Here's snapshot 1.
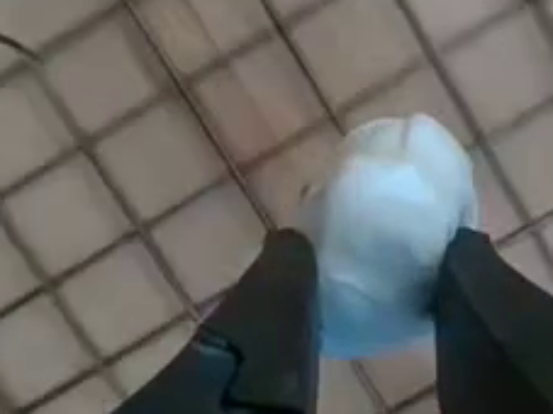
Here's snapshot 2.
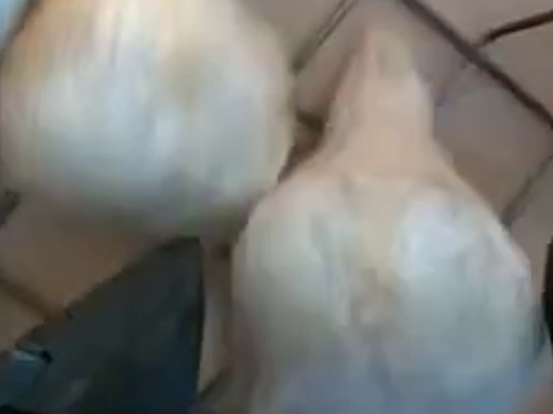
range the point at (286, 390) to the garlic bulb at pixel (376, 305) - 1.6 cm
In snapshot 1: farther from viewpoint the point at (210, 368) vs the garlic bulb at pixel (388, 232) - The garlic bulb at pixel (388, 232)
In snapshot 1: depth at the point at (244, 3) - 18.9 cm
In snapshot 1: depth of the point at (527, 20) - 18.5 cm
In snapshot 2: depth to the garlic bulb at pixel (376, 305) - 9.1 cm
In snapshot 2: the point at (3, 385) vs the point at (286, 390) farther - The point at (286, 390)
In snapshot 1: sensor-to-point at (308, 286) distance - 8.7 cm
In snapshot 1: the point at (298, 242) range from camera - 10.0 cm
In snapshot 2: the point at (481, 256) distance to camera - 9.5 cm
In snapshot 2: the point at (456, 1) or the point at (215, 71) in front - The point at (215, 71)
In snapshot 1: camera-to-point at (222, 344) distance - 7.3 cm
